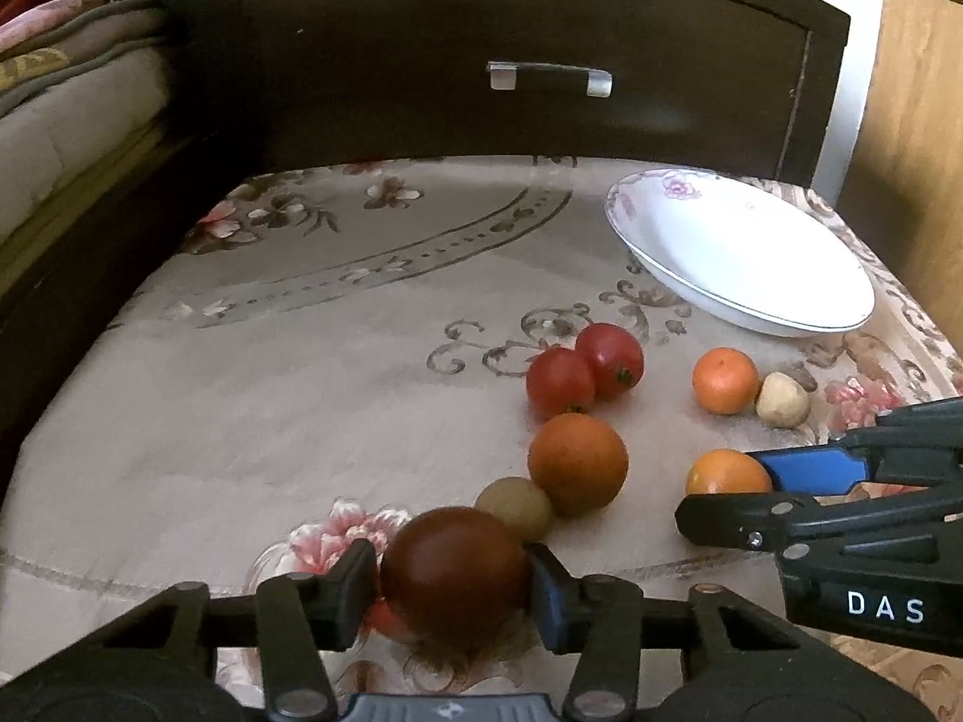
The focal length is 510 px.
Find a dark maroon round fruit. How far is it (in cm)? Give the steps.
Pixel: (453, 572)
Edges: (402, 621), (507, 530)
Size in the image = sqrt((507 - 402)^2 + (621 - 530)^2) = 139 px
True size ≈ 3.5 cm
Depth = focal length * true size / size in the image = 510 * 3.5 / 139 = 12.8 cm
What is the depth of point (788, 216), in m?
0.266
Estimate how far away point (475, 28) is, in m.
0.259
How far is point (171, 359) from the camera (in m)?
0.209
